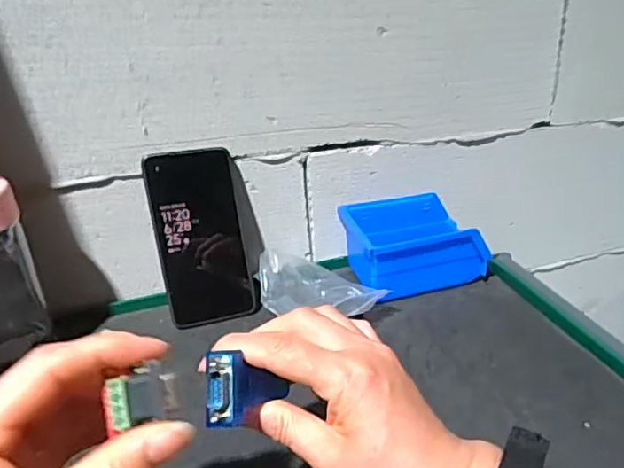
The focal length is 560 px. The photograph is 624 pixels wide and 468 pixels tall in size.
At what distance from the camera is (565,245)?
29.39 inches

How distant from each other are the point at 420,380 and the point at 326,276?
161 millimetres

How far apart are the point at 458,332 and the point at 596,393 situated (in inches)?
5.43

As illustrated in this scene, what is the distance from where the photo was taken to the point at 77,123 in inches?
20.38

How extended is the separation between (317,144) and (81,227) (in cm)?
23.1

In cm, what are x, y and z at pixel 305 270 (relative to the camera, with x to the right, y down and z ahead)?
(-0.3, 3.9, 59.2)

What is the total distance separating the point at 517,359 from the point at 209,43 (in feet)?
1.276

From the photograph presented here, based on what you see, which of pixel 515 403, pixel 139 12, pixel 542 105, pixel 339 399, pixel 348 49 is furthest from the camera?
pixel 542 105

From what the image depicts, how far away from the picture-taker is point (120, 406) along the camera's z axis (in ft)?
0.817

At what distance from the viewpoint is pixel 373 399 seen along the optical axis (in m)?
0.269

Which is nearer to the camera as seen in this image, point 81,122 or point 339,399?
point 339,399

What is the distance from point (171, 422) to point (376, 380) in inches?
3.67

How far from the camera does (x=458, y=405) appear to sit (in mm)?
427

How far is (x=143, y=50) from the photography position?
508mm

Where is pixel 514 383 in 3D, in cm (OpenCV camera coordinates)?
(16.9, 12.5, 44.1)

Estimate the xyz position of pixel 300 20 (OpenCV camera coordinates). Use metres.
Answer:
(-0.006, -0.196, 0.530)

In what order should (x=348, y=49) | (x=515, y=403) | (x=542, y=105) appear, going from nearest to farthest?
1. (x=515, y=403)
2. (x=348, y=49)
3. (x=542, y=105)

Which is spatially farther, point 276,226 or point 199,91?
point 276,226

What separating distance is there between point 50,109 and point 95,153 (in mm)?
47

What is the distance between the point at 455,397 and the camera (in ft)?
1.429

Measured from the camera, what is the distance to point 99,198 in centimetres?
54.6

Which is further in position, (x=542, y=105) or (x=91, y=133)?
(x=542, y=105)

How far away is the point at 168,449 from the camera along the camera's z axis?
0.242m
